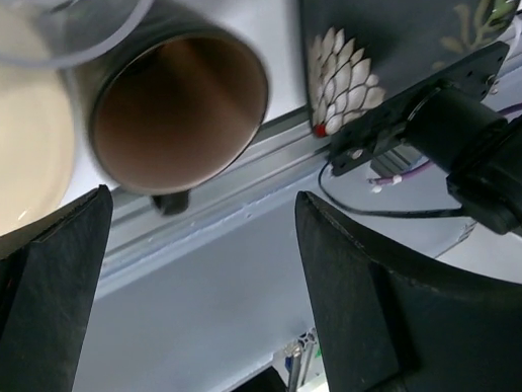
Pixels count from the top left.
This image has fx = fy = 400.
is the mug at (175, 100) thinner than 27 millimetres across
no

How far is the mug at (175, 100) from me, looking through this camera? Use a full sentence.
The camera sees the mug at (175, 100) at a depth of 177 millimetres.

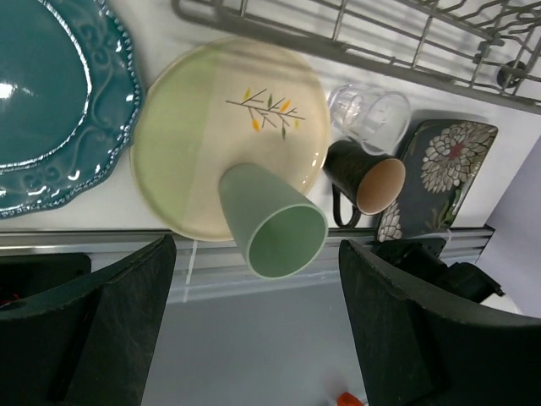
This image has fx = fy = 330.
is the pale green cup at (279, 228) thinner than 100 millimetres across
yes

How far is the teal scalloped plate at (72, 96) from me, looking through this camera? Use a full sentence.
The camera sees the teal scalloped plate at (72, 96) at a depth of 245 millimetres.

